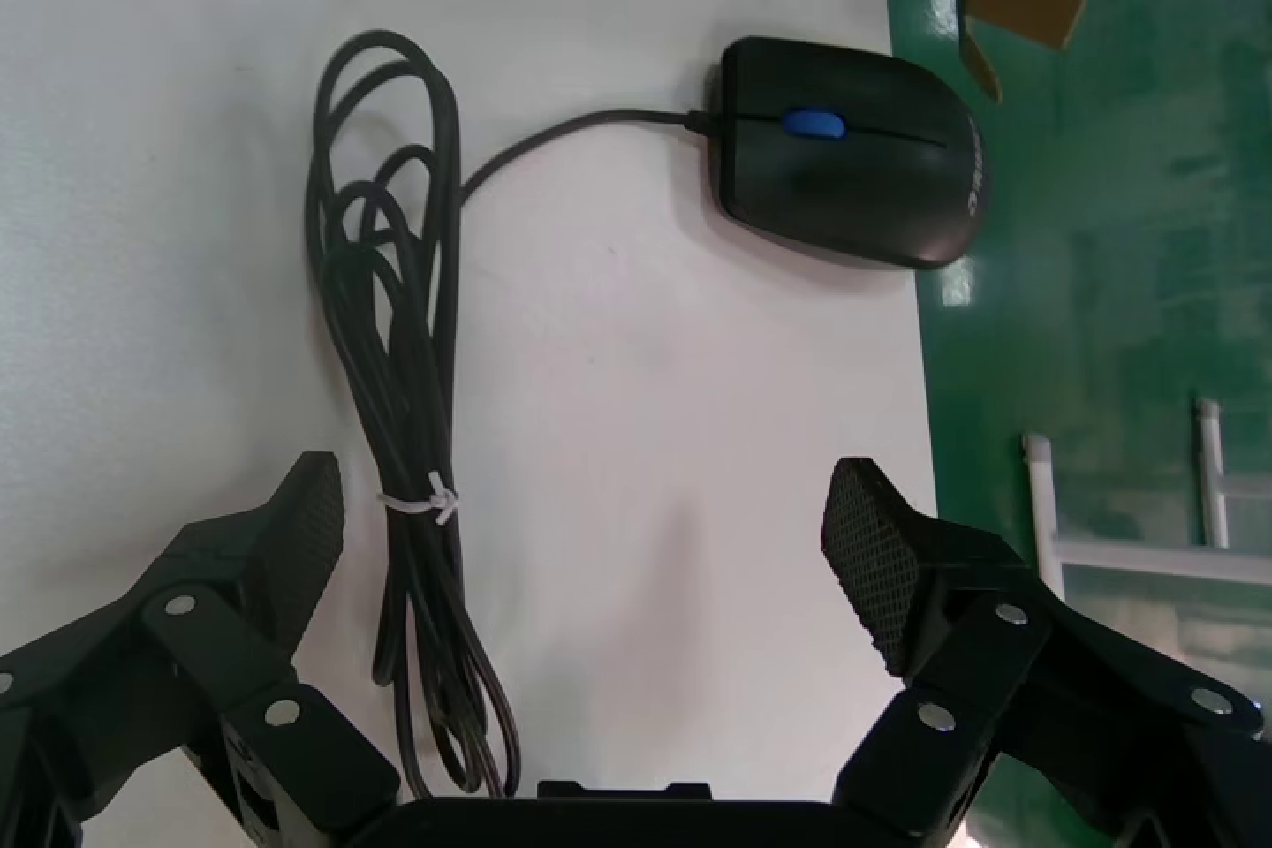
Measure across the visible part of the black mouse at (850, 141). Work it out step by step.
True span: about 5.9 cm
Opposite edges: (827, 248), (869, 53)
Apparent span = sqrt((869 - 827)^2 + (248 - 53)^2) = 199 px
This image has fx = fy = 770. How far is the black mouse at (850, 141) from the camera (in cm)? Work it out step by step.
Depth = focal length * true span / apparent span = 770 * 5.9 / 199 = 22.8 cm
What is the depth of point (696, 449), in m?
0.225
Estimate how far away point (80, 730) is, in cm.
8.8
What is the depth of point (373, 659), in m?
0.180
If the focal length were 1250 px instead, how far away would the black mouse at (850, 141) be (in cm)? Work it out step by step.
Depth = focal length * true span / apparent span = 1250 * 5.9 / 199 = 37.1 cm
